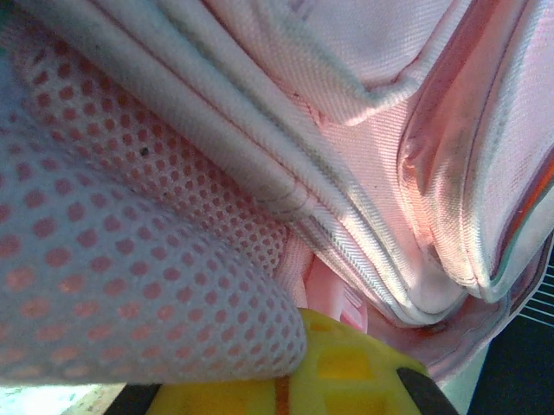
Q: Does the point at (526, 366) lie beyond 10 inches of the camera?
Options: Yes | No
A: Yes
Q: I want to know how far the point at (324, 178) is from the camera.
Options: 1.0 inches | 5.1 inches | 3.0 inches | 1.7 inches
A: 3.0 inches
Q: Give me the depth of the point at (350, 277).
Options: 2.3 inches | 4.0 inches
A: 4.0 inches
